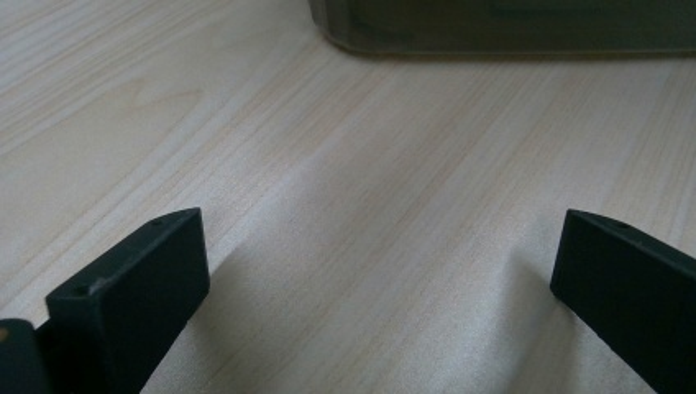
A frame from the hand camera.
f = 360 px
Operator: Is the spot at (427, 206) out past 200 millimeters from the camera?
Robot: no
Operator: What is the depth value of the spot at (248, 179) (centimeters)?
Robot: roughly 11.2 centimeters
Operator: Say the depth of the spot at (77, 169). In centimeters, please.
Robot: roughly 11.4 centimeters
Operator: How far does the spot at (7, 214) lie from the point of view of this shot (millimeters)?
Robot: roughly 107 millimeters
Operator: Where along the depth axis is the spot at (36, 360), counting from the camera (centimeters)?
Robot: roughly 4.5 centimeters
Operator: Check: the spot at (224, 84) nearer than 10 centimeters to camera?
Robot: no
